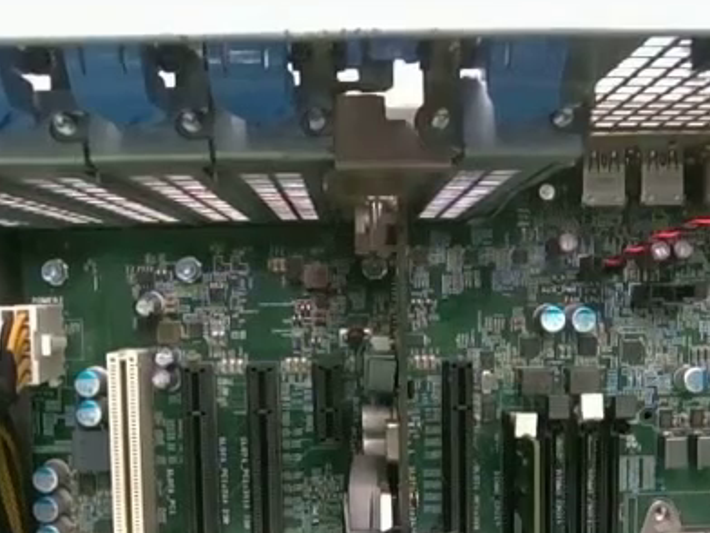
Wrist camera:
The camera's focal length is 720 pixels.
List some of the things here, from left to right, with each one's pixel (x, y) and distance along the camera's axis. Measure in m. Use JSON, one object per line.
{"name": "blue capacitor", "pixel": [53, 474], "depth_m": 0.220}
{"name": "blue capacitor", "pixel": [89, 414], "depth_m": 0.219}
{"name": "blue capacitor", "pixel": [91, 383], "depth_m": 0.218}
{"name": "blue plastic clip", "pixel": [124, 86], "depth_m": 0.104}
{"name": "blue plastic clip", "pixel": [250, 82], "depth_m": 0.104}
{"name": "black memory slot", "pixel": [328, 374], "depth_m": 0.221}
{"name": "blue plastic clip", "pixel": [524, 78], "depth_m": 0.105}
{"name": "blue capacitor", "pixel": [584, 319], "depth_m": 0.222}

